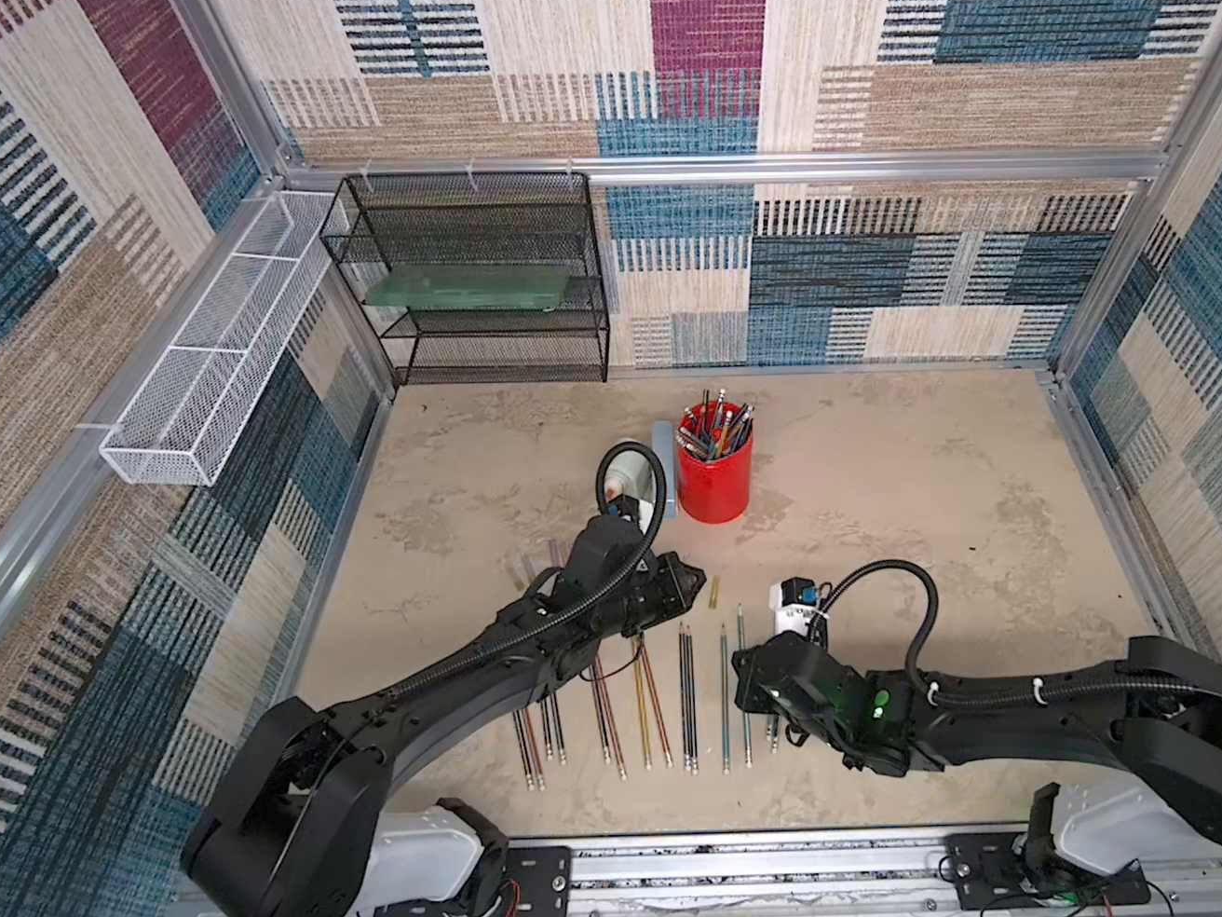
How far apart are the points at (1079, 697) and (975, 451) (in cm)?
66.0
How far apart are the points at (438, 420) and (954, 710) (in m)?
0.92
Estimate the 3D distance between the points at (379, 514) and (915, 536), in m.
0.79
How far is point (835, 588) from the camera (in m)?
0.76
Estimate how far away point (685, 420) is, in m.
0.97
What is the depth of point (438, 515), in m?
1.05
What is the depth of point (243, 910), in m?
0.41
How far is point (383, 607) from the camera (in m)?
0.96
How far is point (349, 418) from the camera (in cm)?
115.3
